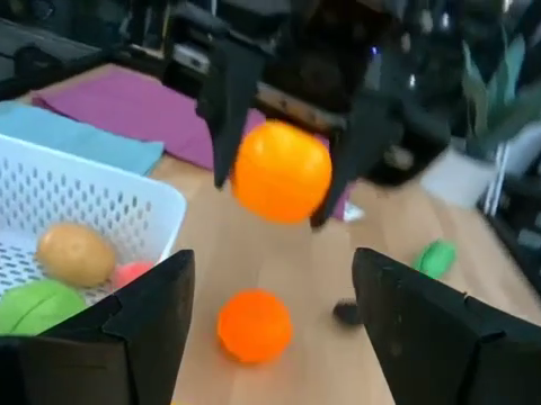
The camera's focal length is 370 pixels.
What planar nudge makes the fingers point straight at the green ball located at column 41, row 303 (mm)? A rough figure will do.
Left: 123 mm / down: 70 mm
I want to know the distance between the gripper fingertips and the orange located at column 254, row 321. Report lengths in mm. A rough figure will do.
Approximately 156 mm
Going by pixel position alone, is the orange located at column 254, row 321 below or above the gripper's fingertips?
Below
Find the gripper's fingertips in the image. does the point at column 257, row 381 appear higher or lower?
Lower
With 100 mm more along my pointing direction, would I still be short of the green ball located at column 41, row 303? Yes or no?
No
